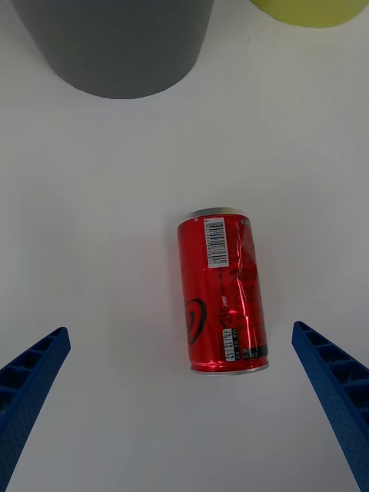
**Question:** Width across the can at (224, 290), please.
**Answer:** 2.0 in

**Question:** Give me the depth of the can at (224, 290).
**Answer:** 7.4 in

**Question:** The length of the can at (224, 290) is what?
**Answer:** 4.1 in

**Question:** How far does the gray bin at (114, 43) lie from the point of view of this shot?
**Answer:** 8.4 in

